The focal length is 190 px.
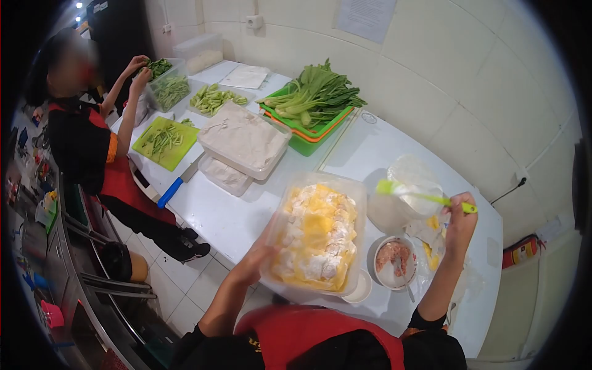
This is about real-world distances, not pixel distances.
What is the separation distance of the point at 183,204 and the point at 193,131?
11.95 inches

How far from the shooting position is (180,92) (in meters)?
0.728

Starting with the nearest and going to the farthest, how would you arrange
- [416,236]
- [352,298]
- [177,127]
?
1. [352,298]
2. [416,236]
3. [177,127]

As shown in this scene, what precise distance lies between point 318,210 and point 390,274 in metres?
0.319

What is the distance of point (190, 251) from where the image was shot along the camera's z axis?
1223mm

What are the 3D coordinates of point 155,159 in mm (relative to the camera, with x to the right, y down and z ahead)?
(-544, -103, 574)

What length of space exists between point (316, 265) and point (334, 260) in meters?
0.033

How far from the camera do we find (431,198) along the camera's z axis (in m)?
0.261

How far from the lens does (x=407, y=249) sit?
18.46 inches

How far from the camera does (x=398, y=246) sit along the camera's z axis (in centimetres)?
45.9

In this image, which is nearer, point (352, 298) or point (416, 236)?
point (352, 298)

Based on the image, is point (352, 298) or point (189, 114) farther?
point (189, 114)

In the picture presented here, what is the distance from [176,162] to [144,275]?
1.309 metres

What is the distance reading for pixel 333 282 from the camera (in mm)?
299

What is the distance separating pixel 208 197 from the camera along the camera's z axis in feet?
1.802

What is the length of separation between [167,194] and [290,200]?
16.51 inches

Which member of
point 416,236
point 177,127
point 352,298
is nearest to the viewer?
point 352,298

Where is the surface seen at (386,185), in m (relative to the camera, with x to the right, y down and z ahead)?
(0.167, -0.003, 0.334)

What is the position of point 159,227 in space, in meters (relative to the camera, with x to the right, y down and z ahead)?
(-1.118, 0.325, 1.210)

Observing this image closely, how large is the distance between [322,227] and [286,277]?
0.112 metres

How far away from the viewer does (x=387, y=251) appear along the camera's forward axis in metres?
0.444

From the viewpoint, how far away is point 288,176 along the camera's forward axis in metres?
0.594
